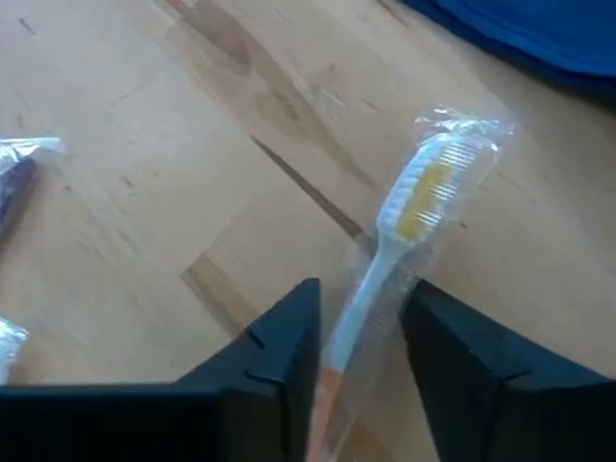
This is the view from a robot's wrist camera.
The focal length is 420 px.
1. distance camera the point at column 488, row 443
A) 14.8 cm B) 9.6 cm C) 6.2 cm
C)
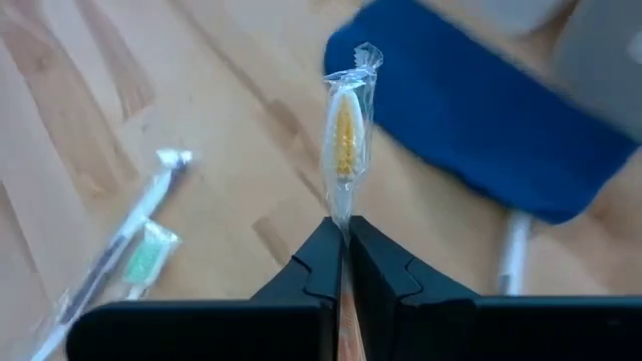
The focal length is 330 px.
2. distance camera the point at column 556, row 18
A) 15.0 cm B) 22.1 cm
B)
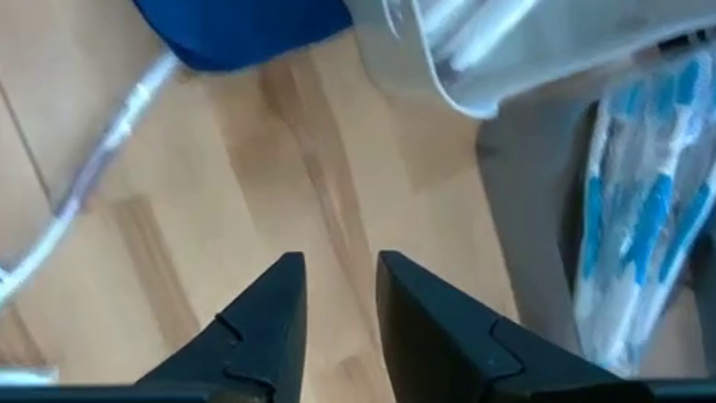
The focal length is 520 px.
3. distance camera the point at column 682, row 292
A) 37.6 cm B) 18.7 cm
A)
